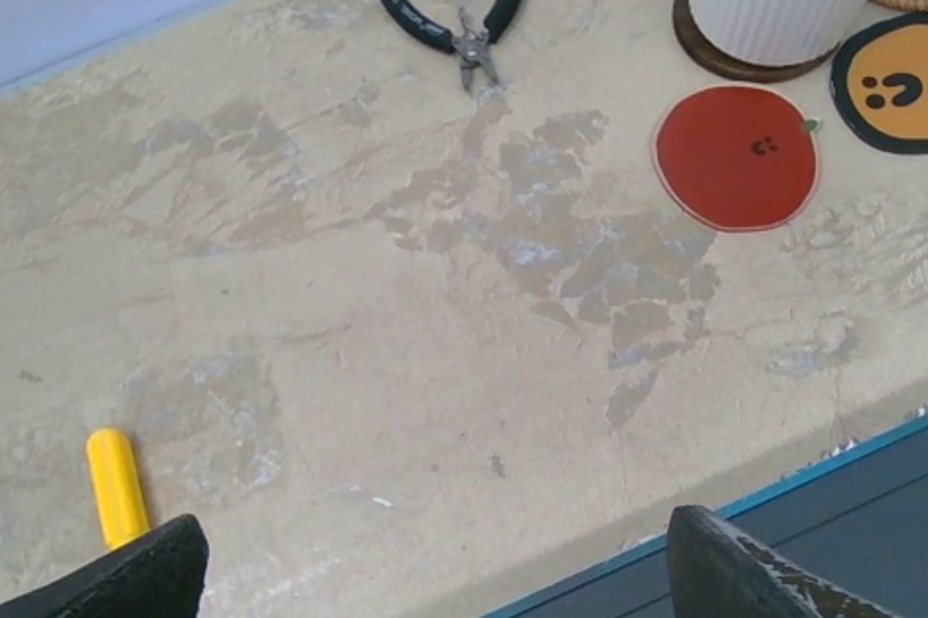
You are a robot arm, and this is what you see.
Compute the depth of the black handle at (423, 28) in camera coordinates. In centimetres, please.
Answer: 46.3 cm, roughly.
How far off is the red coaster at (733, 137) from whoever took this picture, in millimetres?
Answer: It's about 426 mm away.
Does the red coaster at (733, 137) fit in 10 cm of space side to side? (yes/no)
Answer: yes
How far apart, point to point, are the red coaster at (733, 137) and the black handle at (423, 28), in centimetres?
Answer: About 17.8 cm.
